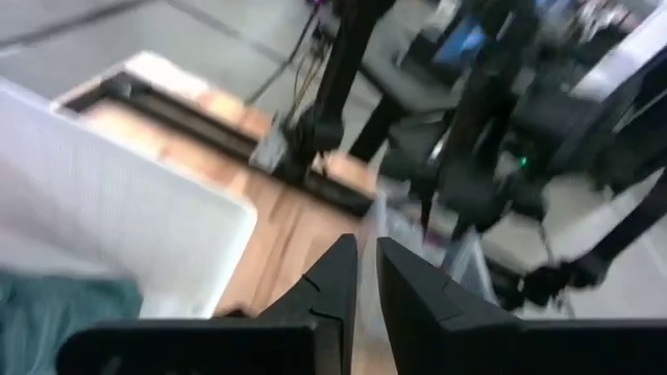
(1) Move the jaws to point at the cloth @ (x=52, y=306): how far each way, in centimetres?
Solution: left: 29.9cm / down: 17.1cm
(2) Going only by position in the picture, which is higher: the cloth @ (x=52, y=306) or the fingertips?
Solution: the fingertips
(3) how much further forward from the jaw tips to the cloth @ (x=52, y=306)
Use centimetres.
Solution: around 18.0cm
